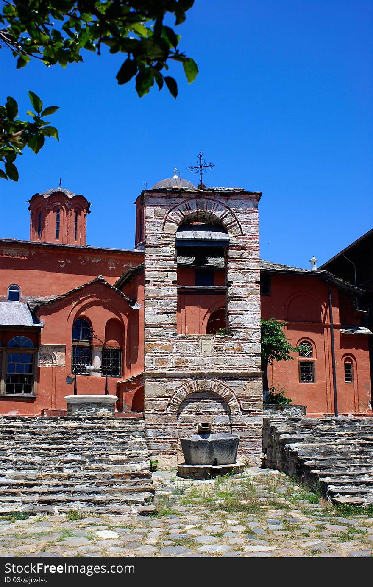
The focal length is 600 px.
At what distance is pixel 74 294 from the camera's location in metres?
22.6

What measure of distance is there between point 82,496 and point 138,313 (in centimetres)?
1469

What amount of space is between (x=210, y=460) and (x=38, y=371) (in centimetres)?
1180

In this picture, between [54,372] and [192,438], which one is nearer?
[192,438]

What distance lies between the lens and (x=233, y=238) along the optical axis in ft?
46.6

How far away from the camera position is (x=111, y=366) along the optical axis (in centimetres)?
2281

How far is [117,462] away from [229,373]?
12.8 feet

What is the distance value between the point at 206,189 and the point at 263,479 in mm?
6852

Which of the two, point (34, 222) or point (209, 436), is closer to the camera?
point (209, 436)

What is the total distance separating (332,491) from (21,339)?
1551 cm

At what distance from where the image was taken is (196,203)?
14.2m

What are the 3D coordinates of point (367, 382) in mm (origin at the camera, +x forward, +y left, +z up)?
(26031, -7858, -3842)

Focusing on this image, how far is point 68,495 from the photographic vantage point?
8875mm

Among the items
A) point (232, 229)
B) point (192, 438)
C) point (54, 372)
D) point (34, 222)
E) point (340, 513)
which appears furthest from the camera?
point (34, 222)

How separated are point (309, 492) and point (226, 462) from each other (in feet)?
7.67

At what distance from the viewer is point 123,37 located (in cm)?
404

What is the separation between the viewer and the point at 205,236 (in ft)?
47.1

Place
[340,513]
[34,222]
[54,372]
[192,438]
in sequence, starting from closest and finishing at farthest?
[340,513] < [192,438] < [54,372] < [34,222]

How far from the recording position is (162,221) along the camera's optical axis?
554 inches

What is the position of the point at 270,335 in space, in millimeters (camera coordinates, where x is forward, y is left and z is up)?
(21500, -2999, -1518)

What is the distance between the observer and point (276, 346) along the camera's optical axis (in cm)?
2128

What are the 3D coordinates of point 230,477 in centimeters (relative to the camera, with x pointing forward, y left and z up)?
(1120, -82, -343)
